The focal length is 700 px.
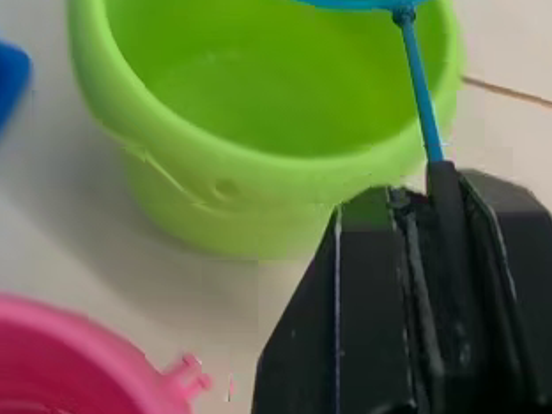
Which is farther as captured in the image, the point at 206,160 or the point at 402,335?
the point at 206,160

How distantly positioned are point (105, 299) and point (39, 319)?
71 millimetres

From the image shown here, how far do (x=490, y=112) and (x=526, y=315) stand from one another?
26.3 centimetres

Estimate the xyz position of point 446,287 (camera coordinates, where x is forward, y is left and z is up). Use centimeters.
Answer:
(6.8, -1.7, -0.8)

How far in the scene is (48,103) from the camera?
269 millimetres

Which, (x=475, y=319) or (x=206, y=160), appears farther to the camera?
(x=206, y=160)

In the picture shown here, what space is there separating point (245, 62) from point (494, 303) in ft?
0.742

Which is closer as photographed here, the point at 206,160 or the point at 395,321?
the point at 395,321

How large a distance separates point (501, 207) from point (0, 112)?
0.741 ft

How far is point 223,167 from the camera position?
181mm

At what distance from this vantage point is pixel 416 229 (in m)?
0.074

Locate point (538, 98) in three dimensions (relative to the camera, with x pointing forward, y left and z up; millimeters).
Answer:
(313, -123, 51)

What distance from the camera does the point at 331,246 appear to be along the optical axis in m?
0.072

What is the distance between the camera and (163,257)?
0.249 meters

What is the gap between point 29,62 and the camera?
0.883 ft

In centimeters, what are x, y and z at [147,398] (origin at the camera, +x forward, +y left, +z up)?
(16.2, 2.9, -4.4)

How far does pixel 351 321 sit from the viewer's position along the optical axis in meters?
0.063

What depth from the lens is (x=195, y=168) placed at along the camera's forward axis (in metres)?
0.186

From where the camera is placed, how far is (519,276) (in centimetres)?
6.4
